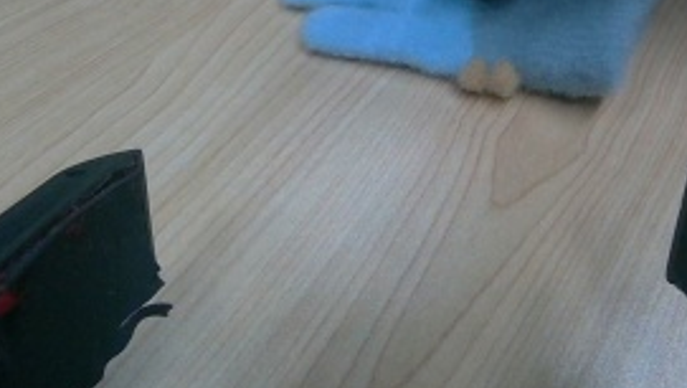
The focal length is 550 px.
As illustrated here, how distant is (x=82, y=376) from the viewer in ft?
0.251

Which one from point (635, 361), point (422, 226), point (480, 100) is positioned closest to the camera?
point (635, 361)

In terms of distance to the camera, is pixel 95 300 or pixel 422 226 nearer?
pixel 95 300

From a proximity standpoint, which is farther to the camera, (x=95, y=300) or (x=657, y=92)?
(x=657, y=92)

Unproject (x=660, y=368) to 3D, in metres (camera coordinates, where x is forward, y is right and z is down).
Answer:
(0.119, 0.069, 0.038)

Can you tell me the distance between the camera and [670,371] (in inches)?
4.68

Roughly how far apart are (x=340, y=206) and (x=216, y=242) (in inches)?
1.36

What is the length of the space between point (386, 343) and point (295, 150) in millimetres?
65

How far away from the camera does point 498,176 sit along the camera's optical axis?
0.502 ft

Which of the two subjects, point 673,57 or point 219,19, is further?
point 219,19

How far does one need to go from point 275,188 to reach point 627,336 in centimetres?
9.6

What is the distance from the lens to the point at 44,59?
8.03 inches

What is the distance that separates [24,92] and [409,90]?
135mm

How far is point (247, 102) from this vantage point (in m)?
0.180

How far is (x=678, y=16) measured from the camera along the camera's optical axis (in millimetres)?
185

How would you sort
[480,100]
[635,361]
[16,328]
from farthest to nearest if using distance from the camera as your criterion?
1. [480,100]
2. [635,361]
3. [16,328]

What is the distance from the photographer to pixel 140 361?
13.2 centimetres

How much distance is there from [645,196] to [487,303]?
0.054 meters

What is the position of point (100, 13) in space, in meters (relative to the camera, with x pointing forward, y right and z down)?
(0.218, -0.097, -0.072)

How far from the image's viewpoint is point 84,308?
7.6 centimetres

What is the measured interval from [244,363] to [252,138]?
0.070m

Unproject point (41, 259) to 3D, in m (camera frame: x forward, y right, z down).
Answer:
(0.067, -0.036, 0.008)

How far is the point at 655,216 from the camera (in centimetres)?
14.1
